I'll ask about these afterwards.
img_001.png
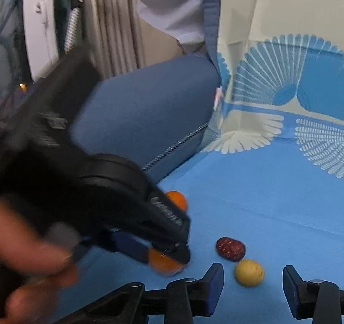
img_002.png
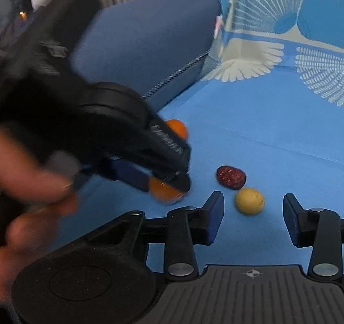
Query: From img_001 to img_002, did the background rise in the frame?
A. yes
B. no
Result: A
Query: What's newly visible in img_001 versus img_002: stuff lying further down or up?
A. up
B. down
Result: A
